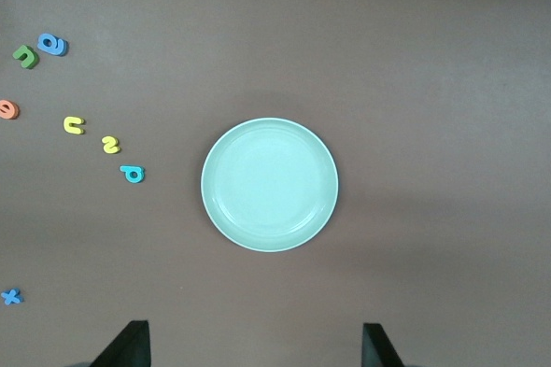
**Question:** In the wrist-mounted camera's picture, how far above or below the tool's aim does the blue plate near column 269, row 188 appear (centimetres)?
**Answer:** up 3.2 centimetres

**Question:** How deep is the blue plate near column 269, row 188 relative to the fingertips, in the gripper's pointing direction (centimetres)?
**Answer:** 38.5 centimetres

